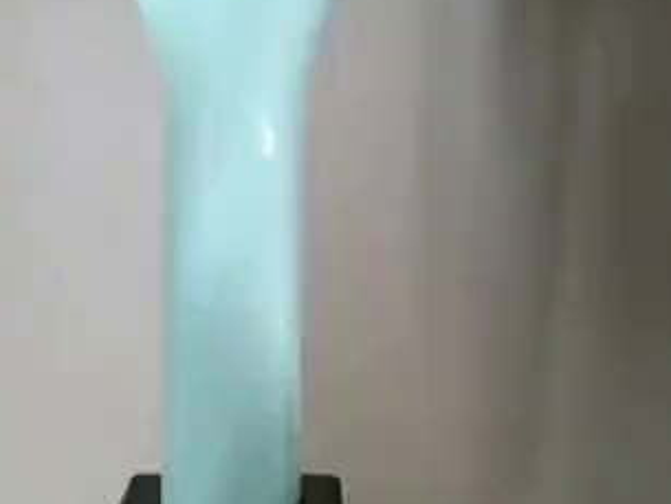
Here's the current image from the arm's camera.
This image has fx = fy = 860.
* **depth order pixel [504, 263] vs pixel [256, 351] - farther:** pixel [504, 263]
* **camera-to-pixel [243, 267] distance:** 14.3 cm
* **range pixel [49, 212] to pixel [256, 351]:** 26.9 cm
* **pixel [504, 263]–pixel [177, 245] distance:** 25.1 cm
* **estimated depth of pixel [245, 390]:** 14.5 cm
